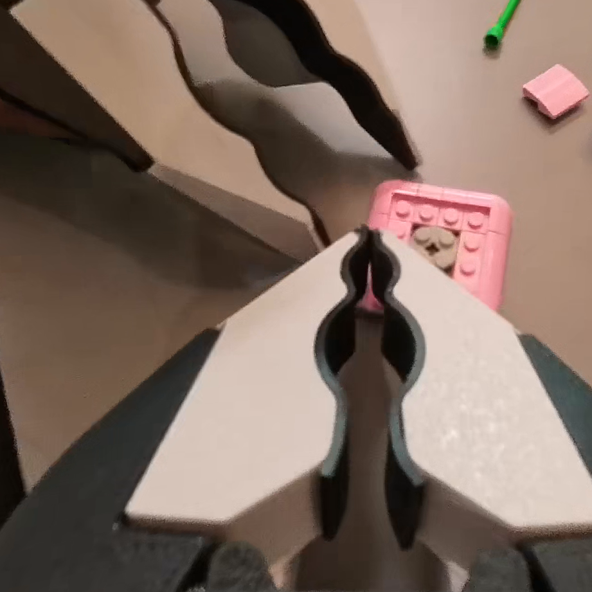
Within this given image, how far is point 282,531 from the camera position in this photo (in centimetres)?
7.1

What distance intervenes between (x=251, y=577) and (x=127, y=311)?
13.8 centimetres

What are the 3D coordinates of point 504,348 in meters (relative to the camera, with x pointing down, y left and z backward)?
(0.009, -0.037, -0.087)

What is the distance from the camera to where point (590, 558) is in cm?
5.7

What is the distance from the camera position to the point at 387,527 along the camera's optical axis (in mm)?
149

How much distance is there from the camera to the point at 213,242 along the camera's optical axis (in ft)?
0.613

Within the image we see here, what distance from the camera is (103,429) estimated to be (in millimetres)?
81

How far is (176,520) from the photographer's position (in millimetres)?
68

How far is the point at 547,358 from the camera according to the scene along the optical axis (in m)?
0.084

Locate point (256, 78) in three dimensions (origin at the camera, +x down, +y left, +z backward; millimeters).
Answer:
(-81, 13, -194)

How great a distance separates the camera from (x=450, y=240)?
6.28 inches

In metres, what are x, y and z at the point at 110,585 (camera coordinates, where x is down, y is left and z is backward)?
(0.032, 0.020, -0.062)

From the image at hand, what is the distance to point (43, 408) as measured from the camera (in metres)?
0.182
